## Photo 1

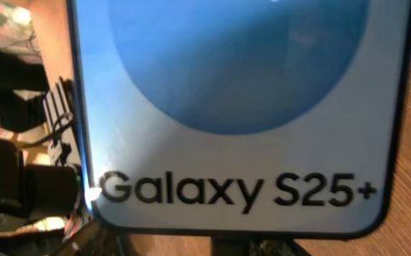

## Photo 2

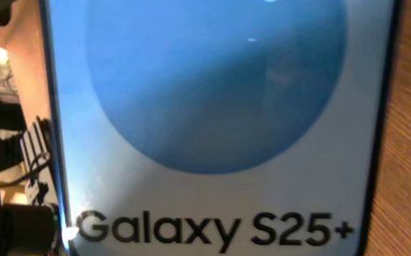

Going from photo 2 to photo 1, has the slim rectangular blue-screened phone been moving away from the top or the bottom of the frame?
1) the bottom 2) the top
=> 1
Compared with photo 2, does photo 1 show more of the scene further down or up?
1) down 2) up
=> 1
